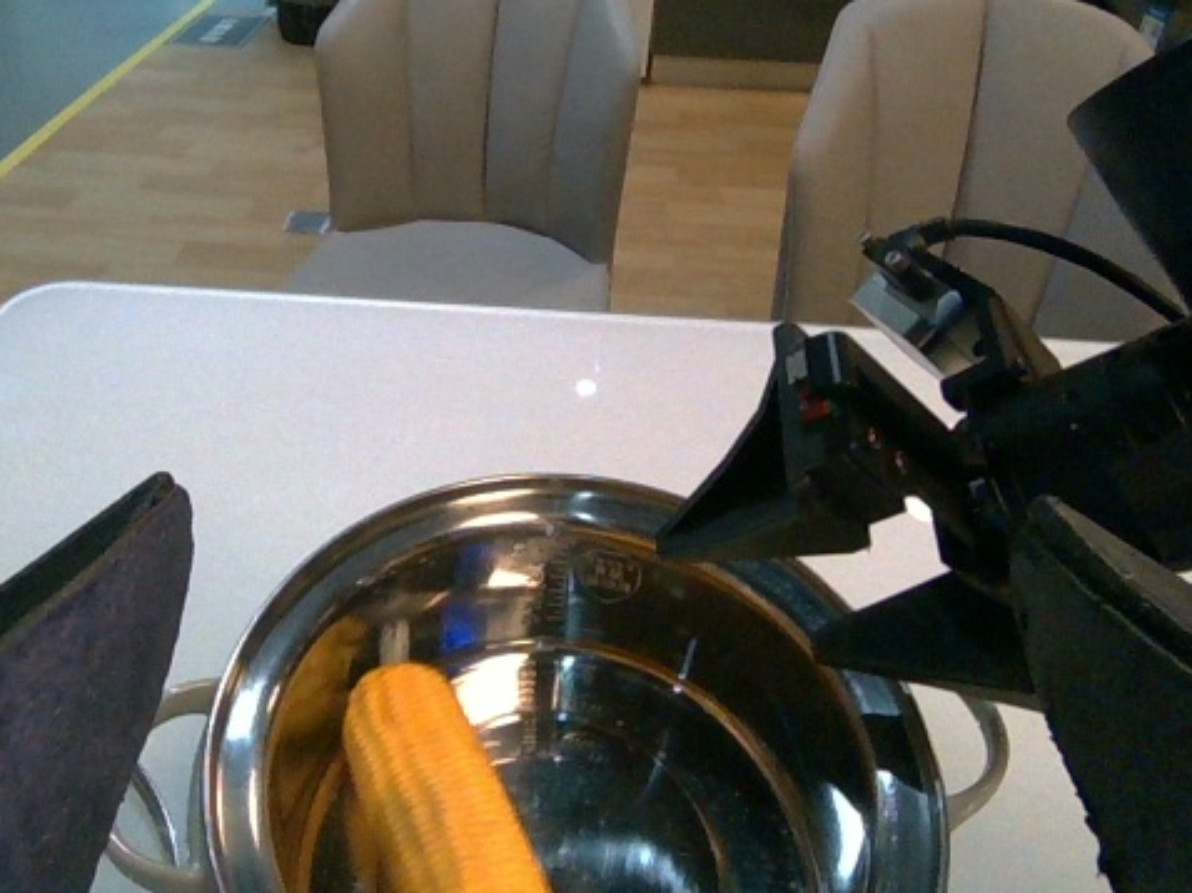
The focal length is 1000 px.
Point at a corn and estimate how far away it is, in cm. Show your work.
Pixel: (440, 811)
Edge pixels: (362, 806), (492, 772)
Size in pixels = sqrt((492 - 362)^2 + (806 - 772)^2) = 134 px
Real size ≈ 4.6 cm
Depth = focal length * real size / size in pixels = 1000 * 4.6 / 134 = 34.3 cm
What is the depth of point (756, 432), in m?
0.285
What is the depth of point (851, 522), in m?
0.263
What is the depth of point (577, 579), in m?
0.427
